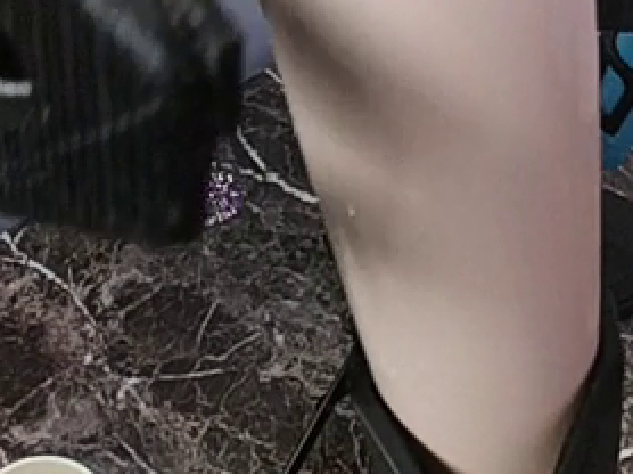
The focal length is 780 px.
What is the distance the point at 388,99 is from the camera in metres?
0.078

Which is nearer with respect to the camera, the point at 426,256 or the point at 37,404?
the point at 426,256

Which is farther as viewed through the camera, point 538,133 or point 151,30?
point 538,133

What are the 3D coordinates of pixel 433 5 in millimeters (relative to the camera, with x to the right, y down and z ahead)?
(11, -22, 70)

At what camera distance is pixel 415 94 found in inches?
3.02

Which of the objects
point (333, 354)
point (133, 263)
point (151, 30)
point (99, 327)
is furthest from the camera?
point (133, 263)

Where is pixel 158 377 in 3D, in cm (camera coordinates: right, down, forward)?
(-10.1, 8.7, 48.1)

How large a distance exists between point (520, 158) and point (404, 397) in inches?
1.65

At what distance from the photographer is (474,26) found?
72 millimetres

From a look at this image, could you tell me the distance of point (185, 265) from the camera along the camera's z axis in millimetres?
548

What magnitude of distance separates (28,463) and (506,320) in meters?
0.316

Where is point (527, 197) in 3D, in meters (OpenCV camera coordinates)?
(0.023, -0.004, 0.084)

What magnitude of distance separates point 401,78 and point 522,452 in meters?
0.060

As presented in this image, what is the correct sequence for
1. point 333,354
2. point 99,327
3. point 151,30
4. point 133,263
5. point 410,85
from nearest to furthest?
point 151,30 → point 410,85 → point 333,354 → point 99,327 → point 133,263

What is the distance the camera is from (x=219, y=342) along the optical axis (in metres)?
0.490

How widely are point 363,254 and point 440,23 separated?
0.033 m

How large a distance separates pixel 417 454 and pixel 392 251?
0.123 feet

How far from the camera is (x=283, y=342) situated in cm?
48.0

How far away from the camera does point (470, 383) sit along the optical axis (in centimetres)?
10.0

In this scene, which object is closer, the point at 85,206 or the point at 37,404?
the point at 85,206

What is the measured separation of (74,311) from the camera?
541 mm

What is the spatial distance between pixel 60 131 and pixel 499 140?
0.044 m

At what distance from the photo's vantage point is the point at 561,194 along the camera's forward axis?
86 mm
